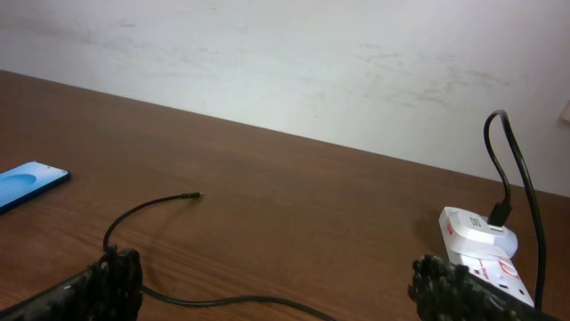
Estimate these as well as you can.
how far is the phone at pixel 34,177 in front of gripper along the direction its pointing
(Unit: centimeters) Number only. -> 26.6
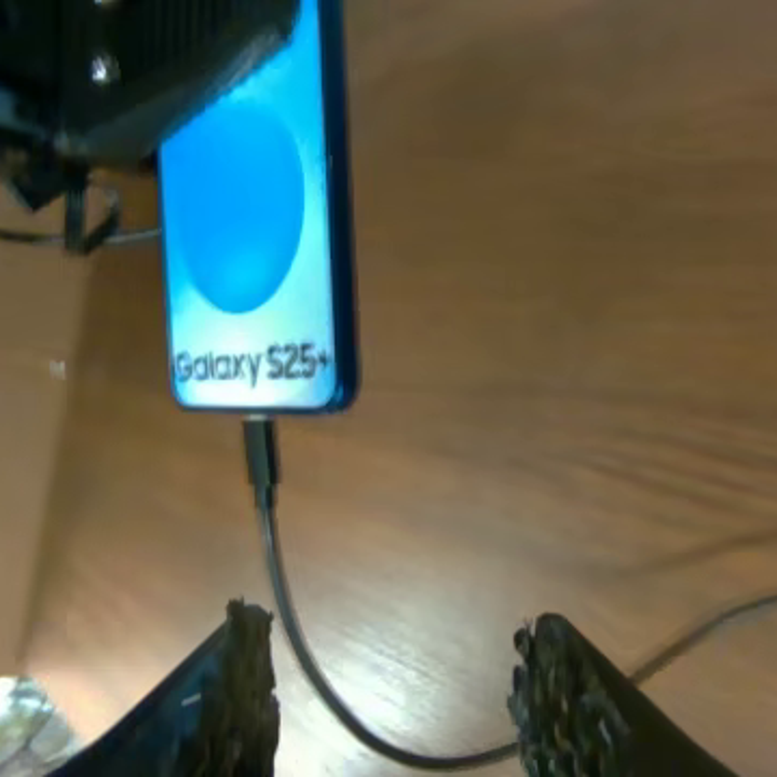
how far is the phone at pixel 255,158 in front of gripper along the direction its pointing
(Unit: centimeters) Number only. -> 11.7
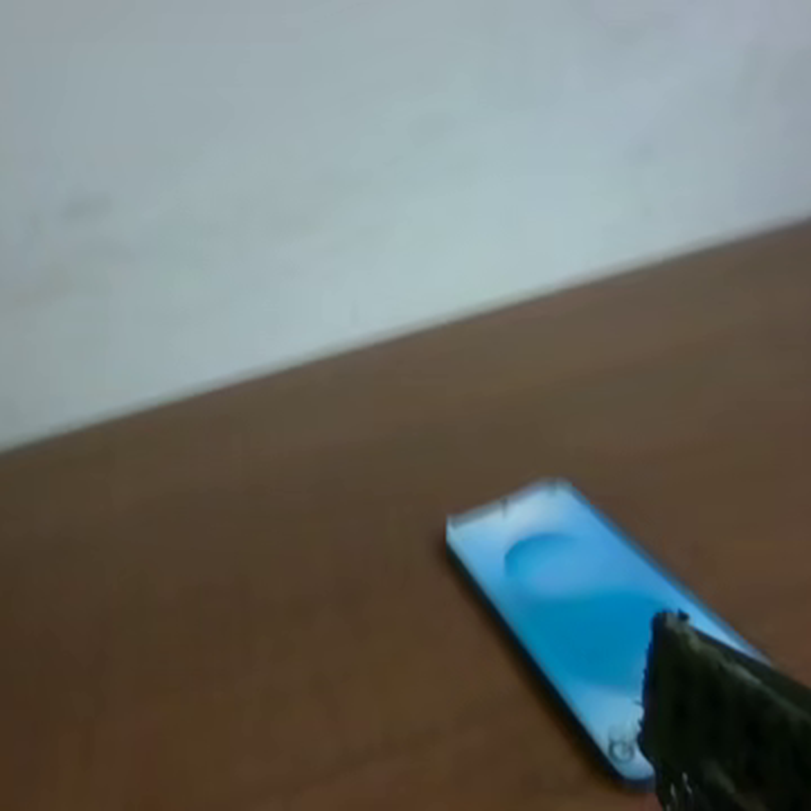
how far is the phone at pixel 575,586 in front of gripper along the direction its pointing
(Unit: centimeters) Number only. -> 19.0
